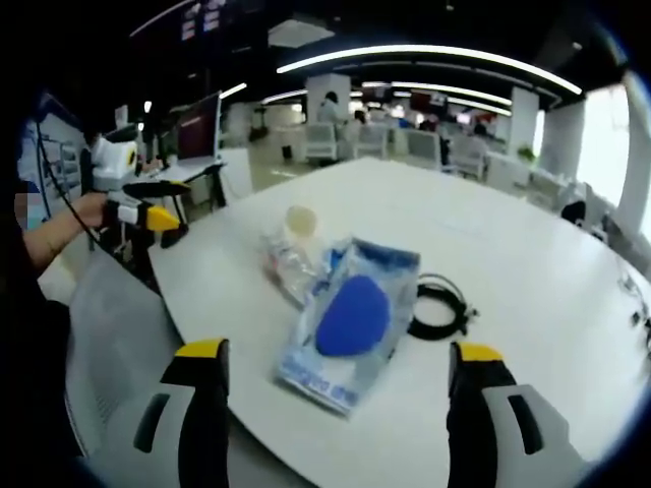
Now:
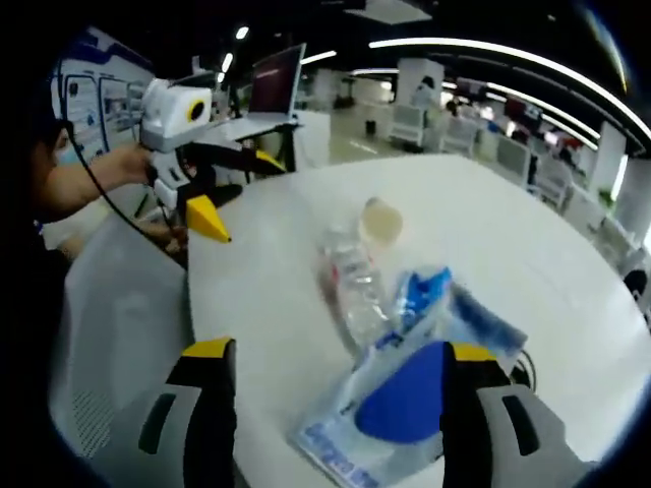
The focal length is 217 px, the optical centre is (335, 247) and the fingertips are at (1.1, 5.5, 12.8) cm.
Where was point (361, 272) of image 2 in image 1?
[291, 251]
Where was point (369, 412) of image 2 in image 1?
[324, 338]
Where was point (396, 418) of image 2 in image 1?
[346, 335]
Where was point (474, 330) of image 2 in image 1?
[379, 264]
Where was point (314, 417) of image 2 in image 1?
[285, 353]
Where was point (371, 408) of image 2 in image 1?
[324, 334]
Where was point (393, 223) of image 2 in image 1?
[310, 219]
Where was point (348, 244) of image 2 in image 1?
[278, 239]
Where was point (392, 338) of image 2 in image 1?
[322, 285]
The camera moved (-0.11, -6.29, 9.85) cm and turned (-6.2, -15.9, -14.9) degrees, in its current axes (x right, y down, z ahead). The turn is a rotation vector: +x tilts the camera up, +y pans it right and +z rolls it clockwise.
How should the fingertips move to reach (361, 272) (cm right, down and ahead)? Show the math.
Match in image 1: (291, 251)
Lens distortion: small
Corrected for the turn = (291, 251) rotated by (6.2, 15.9, 14.9) degrees = (355, 224)
Parallax in y = 224 - 272 = -48 px
Pixels from centre = 224 - 247 = -23 px
Depth = (focal length · move down - pixels from centre · move ahead) / parallax = (217 · (-6.29) - (-23) · 9.85) / (-48) = (-1364.93 - (-226.55)) / (-48) = -1138.38 / (-48) = 23.7 cm
Right of the camera = (x - centre x) · depth / focal length = (361 - 335) · 23.7 / 217 = 2.8 cm
Down from the camera = (y - centre y) · depth / focal length = (272 - 247) · 23.7 / 217 = 2.7 cm
From the fingertips = (right, down, depth) - fingertips = (2.8, 2.7, 23.7) - (1.1, 5.5, 12.8) = (1.7, -2.8, 10.9) cm
Would the fingertips close on that exact spot? no
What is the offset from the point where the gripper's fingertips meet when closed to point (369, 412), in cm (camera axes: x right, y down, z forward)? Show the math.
Match in image 1: (324, 338)
Lens distortion: too large to triangulate
Estimated depth ≈ 14.5 cm
Right of the camera ≈ 2.9 cm
Down from the camera ≈ 14.2 cm
From the fingertips = (right, down, depth) - fingertips = (2.9, 14.2, 14.5) - (1.1, 5.5, 12.8) = (1.8, 8.7, 1.7) cm
Would the fingertips close on that exact spot? no
